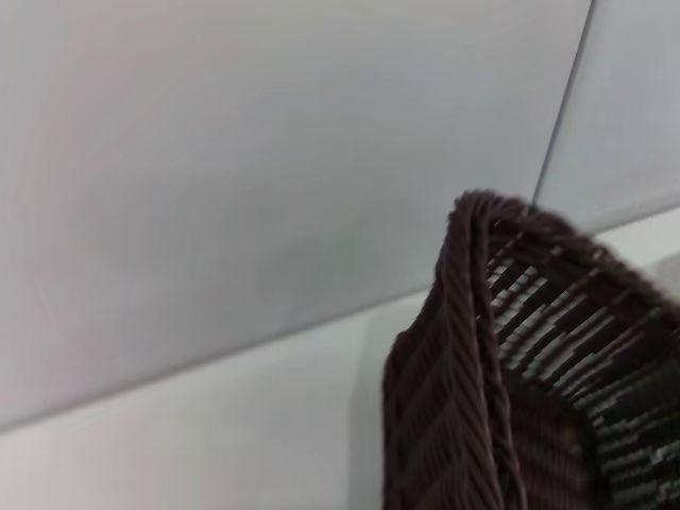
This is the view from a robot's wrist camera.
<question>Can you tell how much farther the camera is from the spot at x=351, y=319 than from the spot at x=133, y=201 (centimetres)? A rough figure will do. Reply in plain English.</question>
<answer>The spot at x=351, y=319 sits 14 centimeters further back.</answer>
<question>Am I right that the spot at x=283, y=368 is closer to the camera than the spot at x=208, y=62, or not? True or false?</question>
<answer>false</answer>
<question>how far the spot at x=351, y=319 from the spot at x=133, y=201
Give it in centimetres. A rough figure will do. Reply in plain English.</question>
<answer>I get 20 centimeters.</answer>
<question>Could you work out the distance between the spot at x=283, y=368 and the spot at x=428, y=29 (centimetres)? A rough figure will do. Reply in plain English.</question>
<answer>About 25 centimeters, straight-line.</answer>
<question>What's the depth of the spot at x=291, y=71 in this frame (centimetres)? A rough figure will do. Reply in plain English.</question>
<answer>Close to 35 centimeters.</answer>
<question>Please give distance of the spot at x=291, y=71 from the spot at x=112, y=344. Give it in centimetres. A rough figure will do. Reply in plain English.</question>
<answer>Straight line: 21 centimeters.</answer>
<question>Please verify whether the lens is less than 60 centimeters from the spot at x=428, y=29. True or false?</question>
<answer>true</answer>
